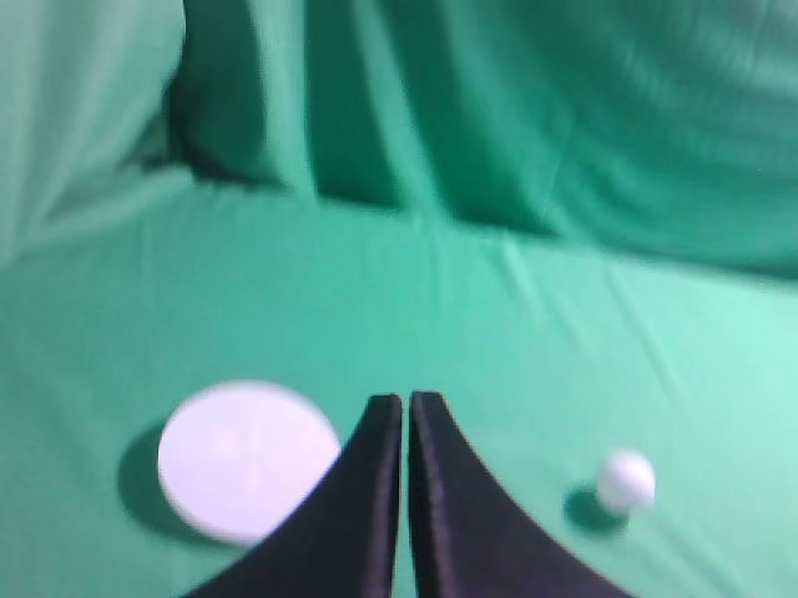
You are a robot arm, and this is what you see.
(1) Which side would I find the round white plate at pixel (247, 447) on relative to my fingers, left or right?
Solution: Pretty sure it's left.
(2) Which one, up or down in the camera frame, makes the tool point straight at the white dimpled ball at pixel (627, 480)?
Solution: Head down to aim at the white dimpled ball at pixel (627, 480).
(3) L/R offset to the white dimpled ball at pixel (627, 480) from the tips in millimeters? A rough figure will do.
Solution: Around 151 millimeters right.
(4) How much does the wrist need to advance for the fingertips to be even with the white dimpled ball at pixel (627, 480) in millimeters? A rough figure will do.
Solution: Something like 241 millimeters.
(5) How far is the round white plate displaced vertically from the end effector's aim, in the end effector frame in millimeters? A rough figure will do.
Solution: Target offset 178 millimeters down.
